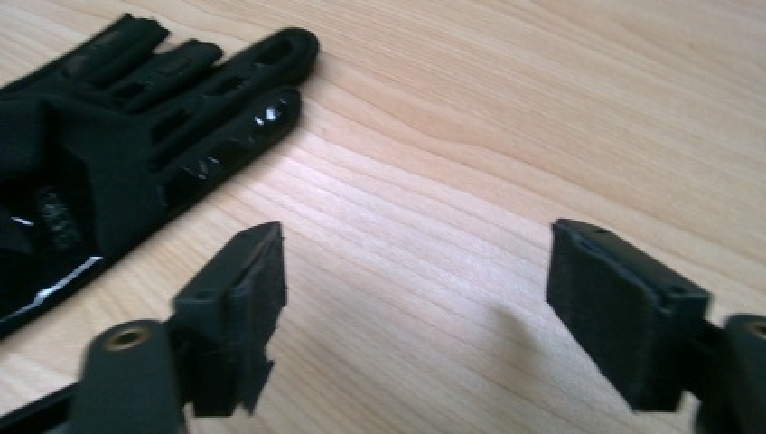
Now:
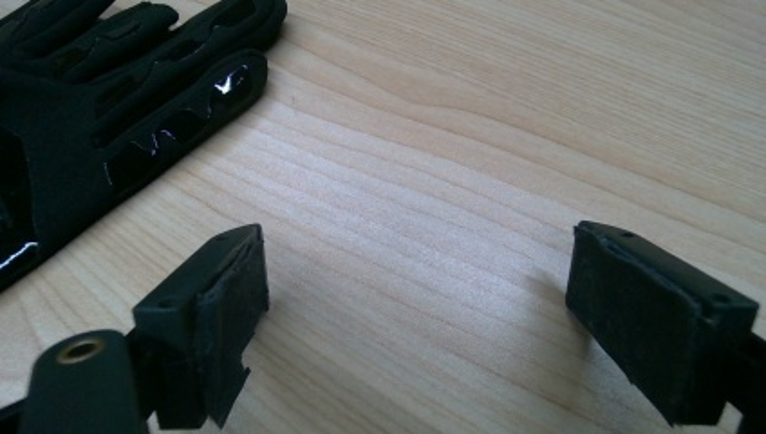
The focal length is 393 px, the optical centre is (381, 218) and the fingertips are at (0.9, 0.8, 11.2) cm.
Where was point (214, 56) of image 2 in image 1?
[255, 92]
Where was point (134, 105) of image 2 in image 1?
[185, 135]
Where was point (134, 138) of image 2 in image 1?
[185, 164]
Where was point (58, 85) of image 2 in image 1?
[119, 115]
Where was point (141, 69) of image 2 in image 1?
[192, 102]
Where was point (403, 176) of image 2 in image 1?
[423, 205]
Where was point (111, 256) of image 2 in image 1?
[162, 269]
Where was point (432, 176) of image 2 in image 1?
[450, 206]
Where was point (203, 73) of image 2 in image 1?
[245, 106]
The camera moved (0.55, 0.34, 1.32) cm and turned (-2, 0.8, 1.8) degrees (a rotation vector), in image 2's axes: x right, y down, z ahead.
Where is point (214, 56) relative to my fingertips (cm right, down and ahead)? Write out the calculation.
Same point in image 1: (255, 92)
Lens distortion: small
Corrected for the turn = (255, 92) rotated by (2, -0.8, -1.8) degrees = (243, 80)
Shift in x = 243 - 214 = 29 px
Pixels from centre = 243 - 381 = -138 px
Depth = (focal length * move right - pixels from centre * move ahead) / shift = (393 * 0.55 - (-138) * 1.32) / 29 = (216.15 - (-182.16)) / 29 = 398.31 / 29 = 13.7 cm
Right of the camera = (x - centre x) * depth / focal length = (214 - 381) * 13.7 / 393 = -5.8 cm
Down from the camera = (y - centre y) * depth / focal length = (56 - 218) * 13.7 / 393 = -5.6 cm
From the fingertips = (right, down, depth) - fingertips = (-5.8, -5.6, 13.7) - (0.9, 0.8, 11.2) = (-6.7, -6.4, 2.5) cm
Between the fingers? no
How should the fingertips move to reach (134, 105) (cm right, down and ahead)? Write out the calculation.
Same point in image 1: (185, 135)
Lens distortion: small
Corrected for the turn = (185, 135) rotated by (2, -0.8, -1.8) degrees = (174, 126)
Shift in x = 174 - 134 = 40 px
Pixels from centre = 174 - 381 = -207 px
Depth = (focal length * move right - pixels from centre * move ahead) / shift = (393 * 0.55 - (-207) * 1.32) / 40 = (216.15 - (-273.24)) / 40 = 489.39 / 40 = 12.2 cm
Right of the camera = (x - centre x) * depth / focal length = (134 - 381) * 12.2 / 393 = -7.7 cm
Down from the camera = (y - centre y) * depth / focal length = (105 - 218) * 12.2 / 393 = -3.5 cm
From the fingertips = (right, down, depth) - fingertips = (-7.7, -3.5, 12.2) - (0.9, 0.8, 11.2) = (-8.6, -4.3, 1.0) cm
Between the fingers? no
